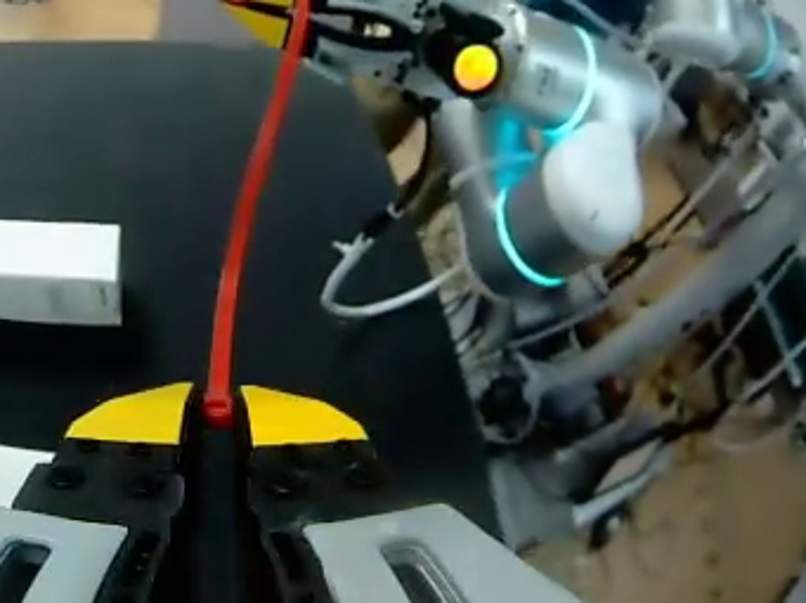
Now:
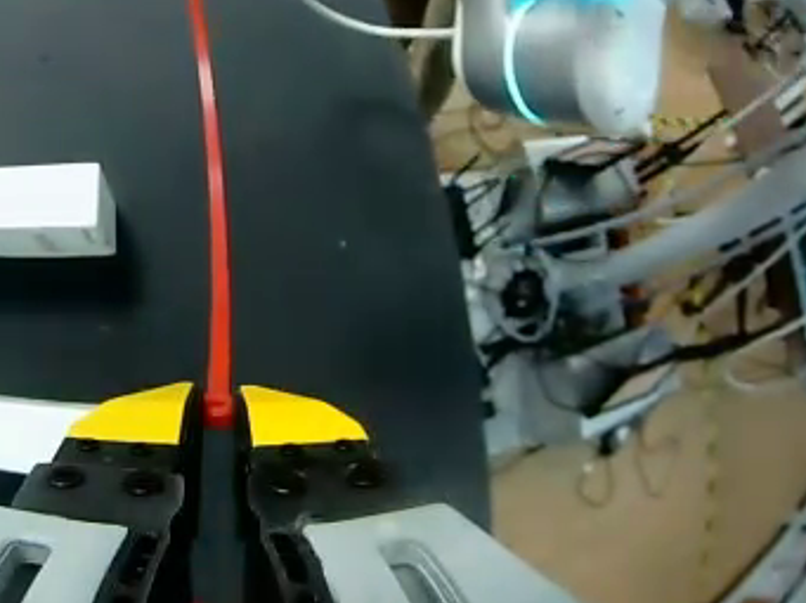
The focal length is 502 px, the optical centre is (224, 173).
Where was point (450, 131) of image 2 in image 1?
hidden
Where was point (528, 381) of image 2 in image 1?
[515, 480]
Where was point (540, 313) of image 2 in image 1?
[520, 417]
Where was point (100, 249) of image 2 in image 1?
[108, 317]
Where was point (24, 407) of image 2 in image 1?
[30, 453]
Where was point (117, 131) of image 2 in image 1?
[122, 215]
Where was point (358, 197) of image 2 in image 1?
[352, 281]
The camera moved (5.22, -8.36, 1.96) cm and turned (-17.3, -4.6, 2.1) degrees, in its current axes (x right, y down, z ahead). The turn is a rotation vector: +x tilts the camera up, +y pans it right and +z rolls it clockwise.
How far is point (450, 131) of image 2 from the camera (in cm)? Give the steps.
Match in image 1: hidden, so can't triangulate
Estimated depth ≈ 152.2 cm
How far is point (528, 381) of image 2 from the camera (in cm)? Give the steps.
Match in image 1: (515, 480)
Lens distortion: too large to triangulate
Estimated depth ≈ 103.4 cm
